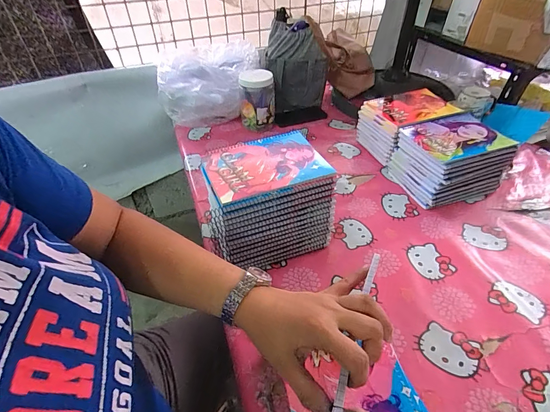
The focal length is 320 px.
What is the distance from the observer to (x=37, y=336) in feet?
0.702

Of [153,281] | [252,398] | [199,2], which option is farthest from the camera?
[199,2]

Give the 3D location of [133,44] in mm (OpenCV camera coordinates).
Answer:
(-412, -470, 929)

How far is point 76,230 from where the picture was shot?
30.8 centimetres

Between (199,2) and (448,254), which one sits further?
(199,2)

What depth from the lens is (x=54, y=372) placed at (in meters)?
0.214

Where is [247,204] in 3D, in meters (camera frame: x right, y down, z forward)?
(-0.042, -0.003, 0.491)

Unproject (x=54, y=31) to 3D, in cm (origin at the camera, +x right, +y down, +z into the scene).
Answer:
(-61.0, -48.3, 88.4)

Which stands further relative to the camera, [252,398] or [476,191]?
[476,191]

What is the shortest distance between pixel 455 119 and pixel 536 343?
50.5cm

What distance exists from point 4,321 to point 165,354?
0.352 meters

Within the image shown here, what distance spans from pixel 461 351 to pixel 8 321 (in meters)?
0.541

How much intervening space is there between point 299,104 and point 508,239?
26.54 inches

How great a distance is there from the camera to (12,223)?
0.752 ft

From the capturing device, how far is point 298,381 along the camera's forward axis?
0.883 feet

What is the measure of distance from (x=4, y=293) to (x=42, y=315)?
3.0 cm

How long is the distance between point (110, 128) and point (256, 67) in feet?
1.562

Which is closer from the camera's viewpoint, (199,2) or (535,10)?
(535,10)

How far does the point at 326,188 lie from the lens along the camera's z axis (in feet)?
1.765

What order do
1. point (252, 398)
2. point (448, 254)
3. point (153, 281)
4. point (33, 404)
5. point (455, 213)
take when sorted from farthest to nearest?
point (455, 213) → point (448, 254) → point (252, 398) → point (153, 281) → point (33, 404)

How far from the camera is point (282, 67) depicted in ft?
3.196

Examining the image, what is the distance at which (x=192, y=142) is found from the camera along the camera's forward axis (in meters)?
0.947

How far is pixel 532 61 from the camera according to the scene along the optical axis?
0.857 m
